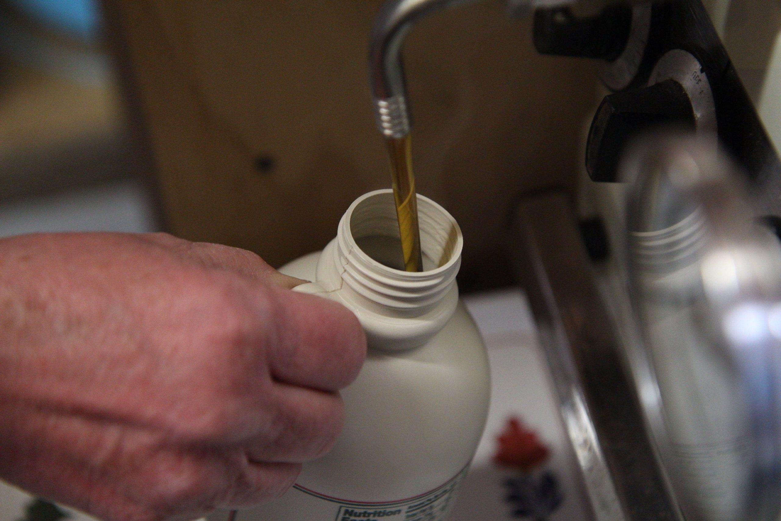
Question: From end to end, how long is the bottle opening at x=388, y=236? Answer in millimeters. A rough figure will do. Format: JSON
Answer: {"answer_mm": 39}

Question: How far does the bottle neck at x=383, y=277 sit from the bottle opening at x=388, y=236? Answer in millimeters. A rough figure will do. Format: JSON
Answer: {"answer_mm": 44}

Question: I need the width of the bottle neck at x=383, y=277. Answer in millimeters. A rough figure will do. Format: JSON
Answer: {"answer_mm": 47}

